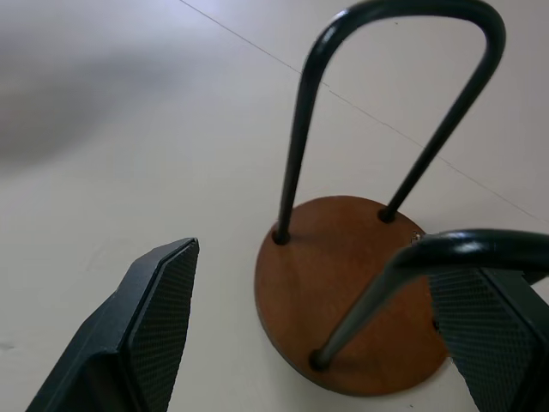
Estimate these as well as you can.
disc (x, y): (343, 282)
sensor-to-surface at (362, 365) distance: 15.0 centimeters
